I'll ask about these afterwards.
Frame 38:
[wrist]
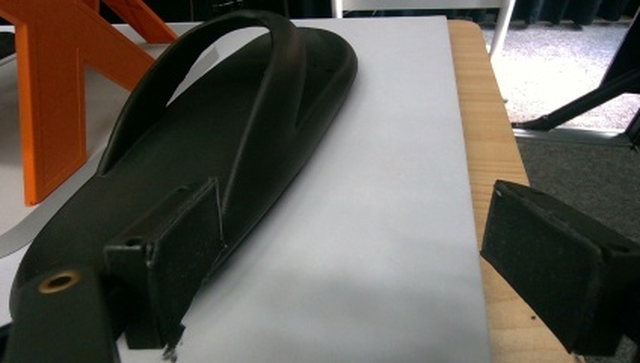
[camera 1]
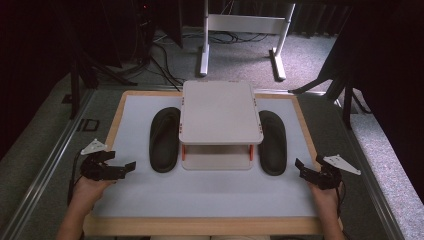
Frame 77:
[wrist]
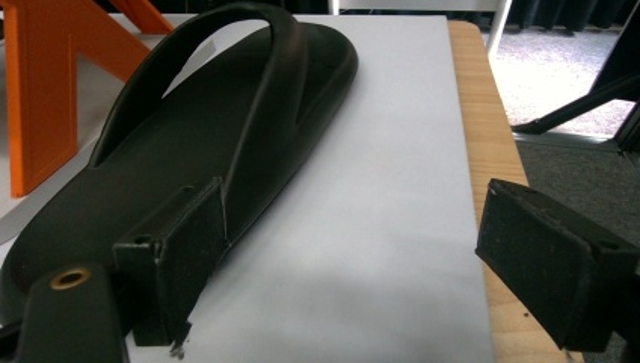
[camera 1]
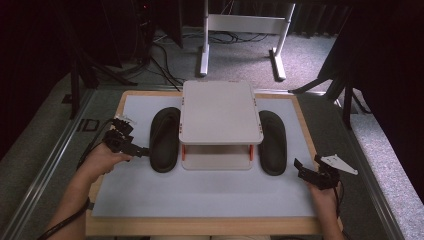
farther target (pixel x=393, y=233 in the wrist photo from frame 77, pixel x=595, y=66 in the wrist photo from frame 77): pixel x=595, y=66 in the wrist photo from frame 77
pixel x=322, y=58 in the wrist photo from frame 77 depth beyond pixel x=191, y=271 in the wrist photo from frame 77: 7.1 inches
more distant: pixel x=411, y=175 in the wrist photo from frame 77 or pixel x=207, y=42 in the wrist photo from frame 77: pixel x=207, y=42 in the wrist photo from frame 77
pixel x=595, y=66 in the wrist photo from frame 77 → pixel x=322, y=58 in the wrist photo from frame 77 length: 73.2 inches
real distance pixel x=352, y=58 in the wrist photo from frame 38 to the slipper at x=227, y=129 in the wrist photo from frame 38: 4.7 inches
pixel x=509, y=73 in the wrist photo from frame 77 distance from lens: 59.3 inches
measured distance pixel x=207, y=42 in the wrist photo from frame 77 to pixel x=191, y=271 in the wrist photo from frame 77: 11.8 inches
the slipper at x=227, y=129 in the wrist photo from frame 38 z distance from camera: 7.9 inches
